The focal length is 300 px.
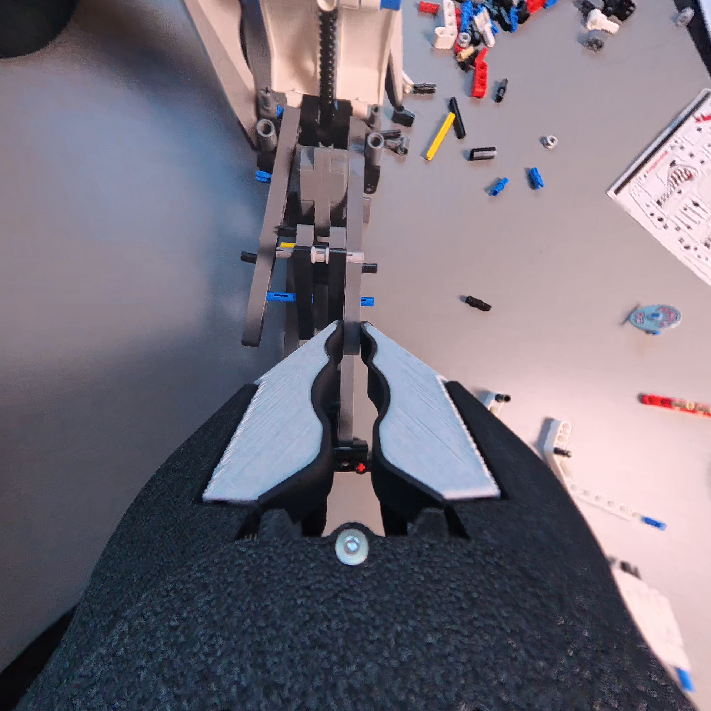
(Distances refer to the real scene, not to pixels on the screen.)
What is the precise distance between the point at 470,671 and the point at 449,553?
1.4 centimetres

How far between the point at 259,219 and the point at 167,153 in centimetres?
7.3

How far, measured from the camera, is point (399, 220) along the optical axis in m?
0.199

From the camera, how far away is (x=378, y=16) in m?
0.132

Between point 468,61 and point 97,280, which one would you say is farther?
point 468,61

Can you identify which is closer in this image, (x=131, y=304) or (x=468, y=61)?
(x=131, y=304)

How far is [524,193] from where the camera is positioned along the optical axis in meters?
0.209

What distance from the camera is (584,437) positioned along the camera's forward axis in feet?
0.619

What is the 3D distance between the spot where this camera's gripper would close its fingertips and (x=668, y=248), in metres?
0.239

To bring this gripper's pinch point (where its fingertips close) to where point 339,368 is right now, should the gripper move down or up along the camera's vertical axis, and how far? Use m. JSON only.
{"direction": "down", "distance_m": 0.020}

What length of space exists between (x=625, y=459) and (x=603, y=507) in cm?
3.7

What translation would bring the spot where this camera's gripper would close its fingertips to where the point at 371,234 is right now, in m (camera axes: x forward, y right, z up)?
(0.043, 0.011, 0.065)

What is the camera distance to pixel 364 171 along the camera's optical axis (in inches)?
6.17

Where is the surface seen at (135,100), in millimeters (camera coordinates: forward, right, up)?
(195, -144, 167)

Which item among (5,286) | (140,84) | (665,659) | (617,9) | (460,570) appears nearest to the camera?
(460,570)

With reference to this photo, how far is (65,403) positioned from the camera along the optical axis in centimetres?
16.8

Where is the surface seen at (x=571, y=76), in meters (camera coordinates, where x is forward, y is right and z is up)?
(0.226, 0.164, 0.212)

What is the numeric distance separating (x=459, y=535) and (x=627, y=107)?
0.336 m

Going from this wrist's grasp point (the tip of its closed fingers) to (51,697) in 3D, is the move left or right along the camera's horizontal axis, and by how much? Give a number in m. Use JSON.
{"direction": "left", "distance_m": 0.040}

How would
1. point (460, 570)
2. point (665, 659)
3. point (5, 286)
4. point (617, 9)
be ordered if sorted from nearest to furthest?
point (460, 570) → point (665, 659) → point (5, 286) → point (617, 9)

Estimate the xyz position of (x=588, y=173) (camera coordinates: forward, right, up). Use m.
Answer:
(0.216, 0.169, 0.132)

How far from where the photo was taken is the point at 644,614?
0.513 ft

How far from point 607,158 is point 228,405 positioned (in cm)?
30.3

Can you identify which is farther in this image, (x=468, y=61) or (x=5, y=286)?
(x=468, y=61)

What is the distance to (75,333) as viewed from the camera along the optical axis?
0.173m

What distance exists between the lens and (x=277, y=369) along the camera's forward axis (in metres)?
0.102

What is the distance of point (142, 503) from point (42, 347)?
0.177m
